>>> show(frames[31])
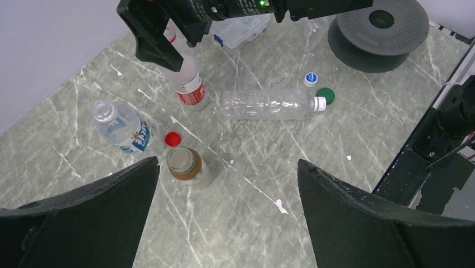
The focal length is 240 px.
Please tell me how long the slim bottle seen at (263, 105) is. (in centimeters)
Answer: 22.2 centimeters.
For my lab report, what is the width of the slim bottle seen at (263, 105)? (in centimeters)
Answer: 6.7 centimeters.
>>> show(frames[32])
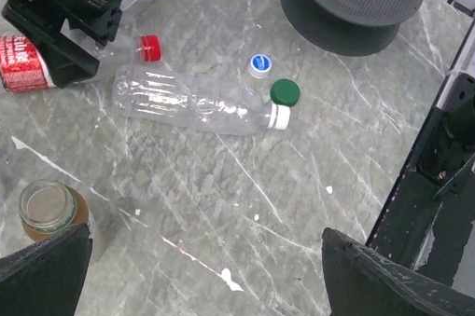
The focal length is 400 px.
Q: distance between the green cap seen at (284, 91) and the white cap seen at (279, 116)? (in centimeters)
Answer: 6.6 centimeters.
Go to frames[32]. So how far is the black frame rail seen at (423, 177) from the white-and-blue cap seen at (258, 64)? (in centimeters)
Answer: 27.5 centimeters.
